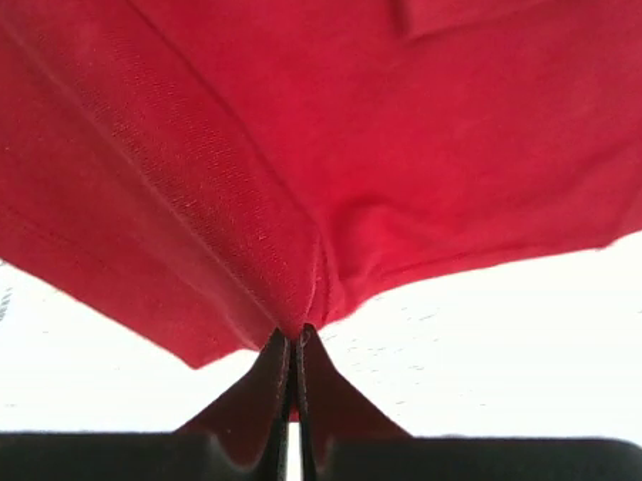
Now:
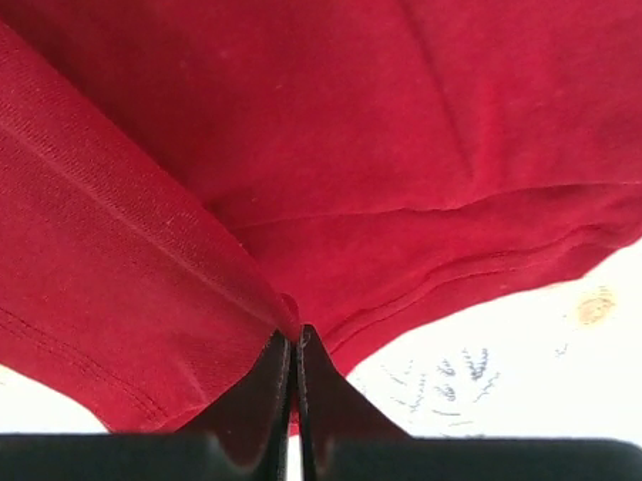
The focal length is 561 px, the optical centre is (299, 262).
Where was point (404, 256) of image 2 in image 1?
out of view
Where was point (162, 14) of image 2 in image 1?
out of view
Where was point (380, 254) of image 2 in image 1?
out of view
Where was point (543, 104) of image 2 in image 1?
out of view
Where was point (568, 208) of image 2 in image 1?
out of view
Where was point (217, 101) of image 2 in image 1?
out of view
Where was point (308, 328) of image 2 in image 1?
on the gripper
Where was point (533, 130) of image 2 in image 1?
out of view
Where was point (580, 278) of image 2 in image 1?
out of view
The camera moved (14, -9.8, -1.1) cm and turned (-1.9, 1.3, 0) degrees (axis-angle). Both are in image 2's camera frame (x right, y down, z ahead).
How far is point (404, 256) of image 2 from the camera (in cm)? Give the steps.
Match in image 1: out of view, so can't triangulate
Depth by eye ≈ 21.1 cm
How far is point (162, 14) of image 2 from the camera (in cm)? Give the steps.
Match in image 1: out of view, so can't triangulate
Depth by eye ≈ 15.4 cm
